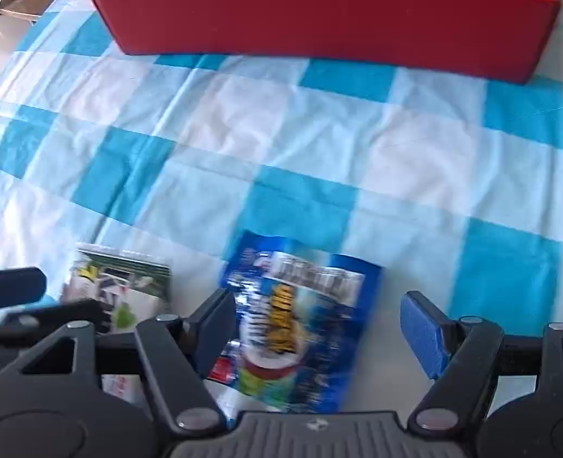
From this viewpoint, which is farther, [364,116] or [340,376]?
[364,116]

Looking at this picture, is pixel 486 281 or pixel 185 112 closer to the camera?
pixel 486 281

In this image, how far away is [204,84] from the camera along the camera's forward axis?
245 mm

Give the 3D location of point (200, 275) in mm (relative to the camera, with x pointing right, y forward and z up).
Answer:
(-40, 199, -23)

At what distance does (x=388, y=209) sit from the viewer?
0.19 m

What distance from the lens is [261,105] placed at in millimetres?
232

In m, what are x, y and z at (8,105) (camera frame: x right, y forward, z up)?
(-0.236, 0.278, 0.099)

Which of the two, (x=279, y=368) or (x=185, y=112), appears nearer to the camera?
(x=279, y=368)

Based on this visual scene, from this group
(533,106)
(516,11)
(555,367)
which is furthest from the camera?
(533,106)

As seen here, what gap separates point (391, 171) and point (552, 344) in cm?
14.1

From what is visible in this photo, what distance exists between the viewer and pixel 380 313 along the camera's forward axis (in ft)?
0.58

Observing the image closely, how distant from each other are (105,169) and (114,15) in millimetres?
107

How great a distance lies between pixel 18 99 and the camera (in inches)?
10.96

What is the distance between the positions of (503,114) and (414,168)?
6.8 cm

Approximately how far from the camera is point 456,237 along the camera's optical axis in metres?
0.18

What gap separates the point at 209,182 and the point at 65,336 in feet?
0.47

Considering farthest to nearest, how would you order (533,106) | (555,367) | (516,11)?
1. (533,106)
2. (516,11)
3. (555,367)

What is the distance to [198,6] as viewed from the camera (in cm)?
21.6

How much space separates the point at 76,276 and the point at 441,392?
0.597ft

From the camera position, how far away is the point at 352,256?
0.19m

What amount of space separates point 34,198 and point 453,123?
266 millimetres

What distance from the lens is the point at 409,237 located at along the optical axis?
187 mm

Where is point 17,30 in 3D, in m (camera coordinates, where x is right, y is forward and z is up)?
(-0.730, 0.832, 0.514)
